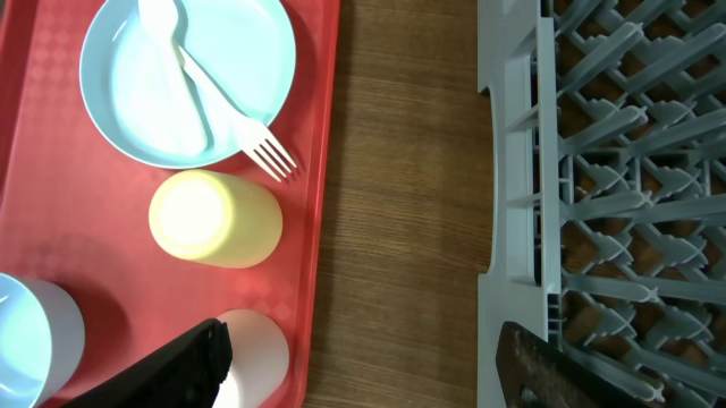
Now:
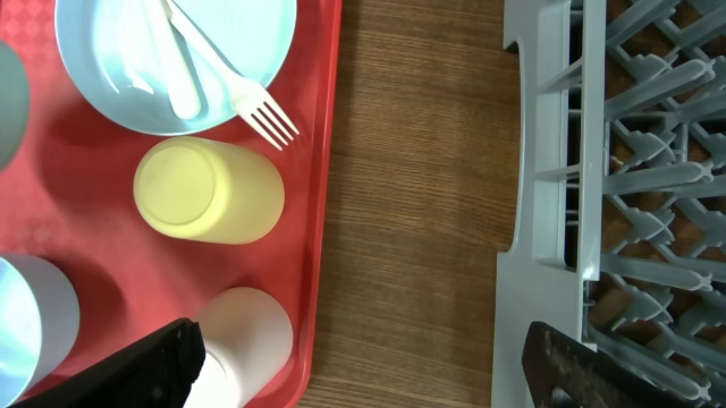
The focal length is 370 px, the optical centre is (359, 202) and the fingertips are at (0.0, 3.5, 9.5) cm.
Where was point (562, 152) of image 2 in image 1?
[528, 182]
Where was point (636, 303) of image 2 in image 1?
[604, 319]
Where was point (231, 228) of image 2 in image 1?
[234, 252]
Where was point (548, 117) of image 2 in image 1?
[516, 152]
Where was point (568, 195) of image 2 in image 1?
[537, 221]
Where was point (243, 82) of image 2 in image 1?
[247, 121]
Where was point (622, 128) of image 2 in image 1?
[583, 162]
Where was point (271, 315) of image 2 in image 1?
[269, 336]
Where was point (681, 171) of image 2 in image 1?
[628, 198]
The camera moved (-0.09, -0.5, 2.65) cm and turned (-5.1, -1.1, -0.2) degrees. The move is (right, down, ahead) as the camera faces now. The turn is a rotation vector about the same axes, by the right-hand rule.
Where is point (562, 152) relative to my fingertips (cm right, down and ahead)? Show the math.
Match in image 1: (528, 182)
Lens distortion: small
Corrected for the turn = (528, 182) rotated by (5.1, 1.1, 0.2) degrees = (538, 149)
Shift in x = 538 - 562 = -24 px
Pixels from centre = 538 - 359 = 179 px
Depth = (focal length * move right - pixels from centre * move ahead) / shift = (370 * (-0.09) - 179 * 2.65) / (-24) = (-33.3 - 474.35) / (-24) = -507.65 / (-24) = 21.2 cm
Right of the camera = (x - centre x) * depth / focal length = (562 - 359) * 21.2 / 370 = 11.6 cm
Down from the camera = (y - centre y) * depth / focal length = (152 - 202) * 21.2 / 370 = -2.9 cm
Offset = (right, down, depth) - fingertips = (11.6, -2.9, 21.2) - (0.0, 3.5, 9.5) = (11.6, -6.4, 11.7) cm
If I closed now, would that point be between the fingertips? no
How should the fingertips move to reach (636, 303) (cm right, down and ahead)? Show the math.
Match in image 1: (604, 319)
Lens distortion: small
Corrected for the turn = (604, 319) rotated by (5.1, 1.1, 0.2) degrees = (608, 286)
Shift in x = 608 - 636 = -28 px
Pixels from centre = 608 - 359 = 249 px
Depth = (focal length * move right - pixels from centre * move ahead) / shift = (370 * (-0.09) - 249 * 2.65) / (-28) = (-33.3 - 659.85) / (-28) = -693.15 / (-28) = 24.8 cm
Right of the camera ≈ 18.9 cm
Down from the camera ≈ 6.8 cm
Offset = (right, down, depth) - fingertips = (18.9, 6.8, 24.8) - (0.0, 3.5, 9.5) = (18.9, 3.3, 15.3) cm
If I closed now, would that point be between the fingertips? no
